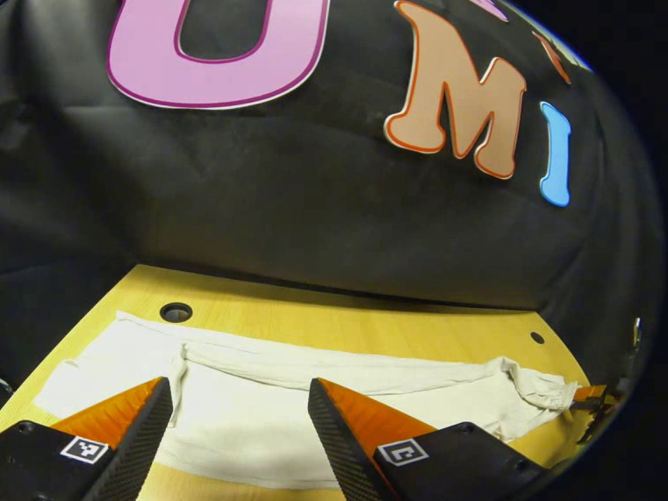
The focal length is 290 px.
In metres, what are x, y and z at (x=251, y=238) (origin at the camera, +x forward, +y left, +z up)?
(0.288, 0.087, 0.015)

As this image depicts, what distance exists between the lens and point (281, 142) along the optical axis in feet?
0.725

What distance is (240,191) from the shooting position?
24.9 centimetres

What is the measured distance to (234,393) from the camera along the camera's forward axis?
0.199m

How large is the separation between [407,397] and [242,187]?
28.5cm

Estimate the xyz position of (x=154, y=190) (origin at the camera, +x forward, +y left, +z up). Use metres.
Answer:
(0.234, 0.174, 0.072)

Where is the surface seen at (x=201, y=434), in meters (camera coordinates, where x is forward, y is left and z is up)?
(0.156, 0.089, -0.165)

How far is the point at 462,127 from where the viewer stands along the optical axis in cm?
22.8

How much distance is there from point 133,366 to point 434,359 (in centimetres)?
32.2

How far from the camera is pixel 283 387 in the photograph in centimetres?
21.9

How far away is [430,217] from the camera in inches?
11.53

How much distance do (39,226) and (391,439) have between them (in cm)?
40.4

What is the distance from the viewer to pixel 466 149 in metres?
0.245

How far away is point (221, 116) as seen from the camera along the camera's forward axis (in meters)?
0.195

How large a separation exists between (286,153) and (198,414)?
0.262 meters

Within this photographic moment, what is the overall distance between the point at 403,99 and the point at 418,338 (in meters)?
0.297

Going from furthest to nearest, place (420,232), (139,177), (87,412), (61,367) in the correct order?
(420,232), (139,177), (61,367), (87,412)

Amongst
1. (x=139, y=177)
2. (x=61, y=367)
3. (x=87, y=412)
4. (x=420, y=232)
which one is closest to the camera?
(x=87, y=412)

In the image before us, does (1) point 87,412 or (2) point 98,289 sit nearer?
(1) point 87,412

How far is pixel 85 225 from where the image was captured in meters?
0.240

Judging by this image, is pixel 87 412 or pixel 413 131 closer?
pixel 87 412

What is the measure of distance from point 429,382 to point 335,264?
0.613 feet

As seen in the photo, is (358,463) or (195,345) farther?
(195,345)
